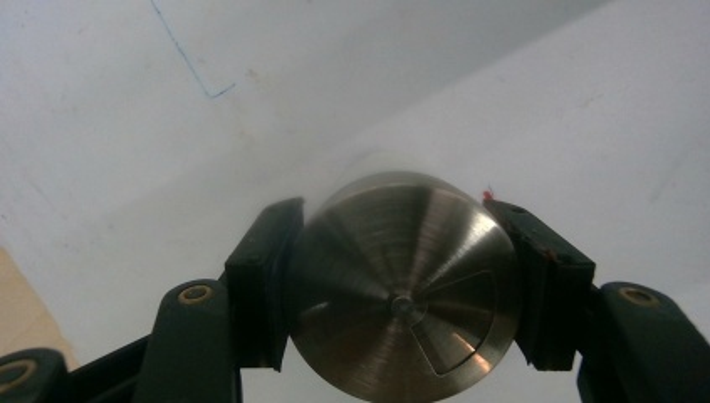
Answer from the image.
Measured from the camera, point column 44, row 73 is 183 millimeters away.
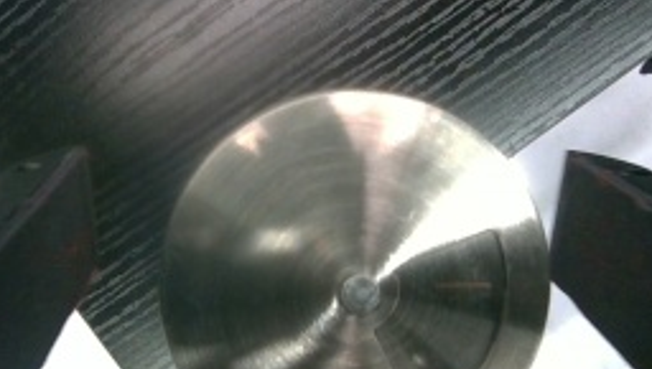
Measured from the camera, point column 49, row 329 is 82 millimeters away.
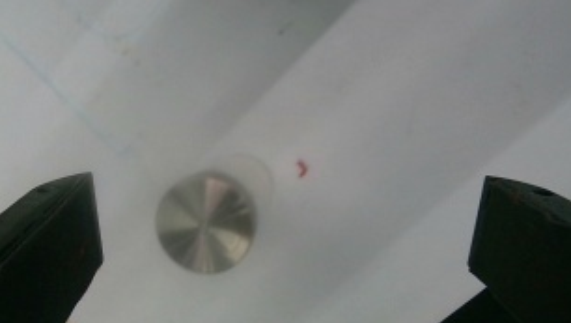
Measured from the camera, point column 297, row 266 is 302 millimeters away.
